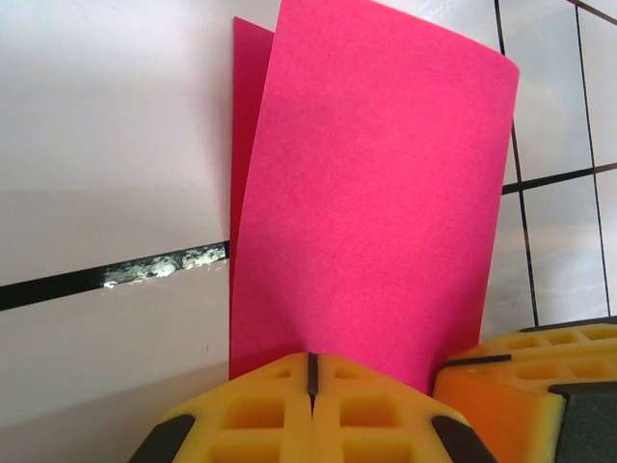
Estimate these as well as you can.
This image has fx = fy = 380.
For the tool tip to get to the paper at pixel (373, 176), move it 1.8 cm to the right, 3.8 cm up and 3.8 cm forward.
